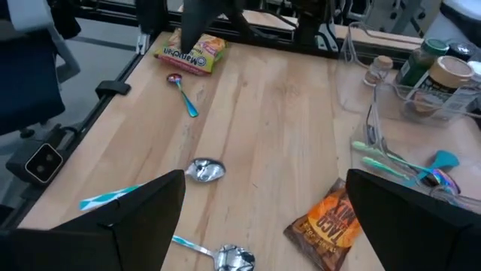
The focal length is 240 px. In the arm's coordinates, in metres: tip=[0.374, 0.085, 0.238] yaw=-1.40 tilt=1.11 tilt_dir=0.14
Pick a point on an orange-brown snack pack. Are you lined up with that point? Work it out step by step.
Orange-brown snack pack: at (325, 221)
Going straight down, the gripper lands: below the picture
Offset right in the picture ~ 0.113 m
Offset up in the picture ~ 0.076 m
Picture right, in the arm's axes = (cos(yaw), sin(yaw)) = (cos(-1.40), sin(-1.40)) = (0.170, -0.985)
Picture up, in the arm's axes = (-sin(yaw), cos(yaw)) = (0.985, 0.170)
Move = offset right * picture right + offset up * picture up = 0.113 * (0.170, -0.985) + 0.076 * (0.985, 0.170) = (0.094, -0.098) m
Target = tip + move = (0.374, 0.085) + (0.094, -0.098) = (0.468, -0.013) m
Length of the move = sqrt(0.094**2 + (-0.098)**2) = 0.136 m
Lined up (within 0.02 m)? 0.136 >= 0.02, so no
